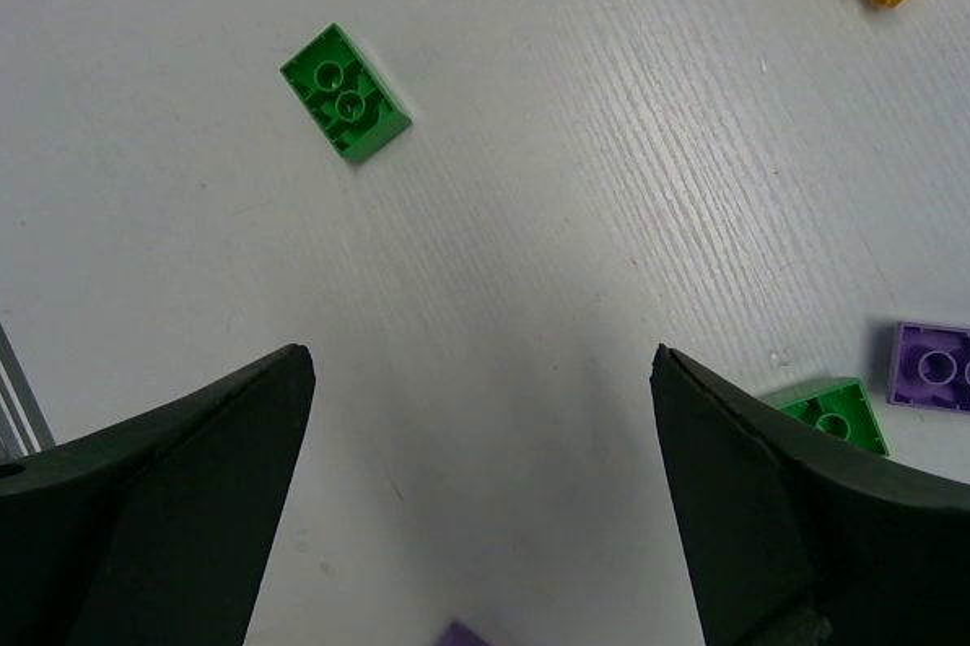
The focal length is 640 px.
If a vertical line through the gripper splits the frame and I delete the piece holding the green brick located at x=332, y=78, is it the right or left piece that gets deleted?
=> Left
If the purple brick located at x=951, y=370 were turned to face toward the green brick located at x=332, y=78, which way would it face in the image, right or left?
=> Left
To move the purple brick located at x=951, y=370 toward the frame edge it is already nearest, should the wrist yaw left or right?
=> Left
